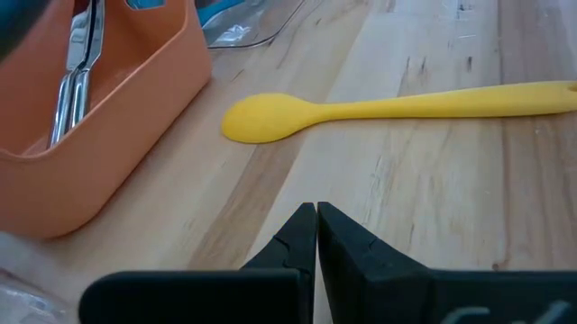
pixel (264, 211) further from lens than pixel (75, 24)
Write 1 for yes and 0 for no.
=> 0
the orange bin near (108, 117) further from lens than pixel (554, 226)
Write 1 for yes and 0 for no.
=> 1
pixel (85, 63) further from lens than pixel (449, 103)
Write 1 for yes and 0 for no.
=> 1
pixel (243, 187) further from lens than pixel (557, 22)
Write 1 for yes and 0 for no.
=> 0
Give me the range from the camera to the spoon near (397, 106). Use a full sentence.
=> The estimated depth of the spoon near (397, 106) from the camera is 16.3 centimeters.
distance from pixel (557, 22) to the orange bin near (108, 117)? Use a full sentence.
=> Measured point to point, pixel (557, 22) and the orange bin near (108, 117) are 28.1 centimeters apart.
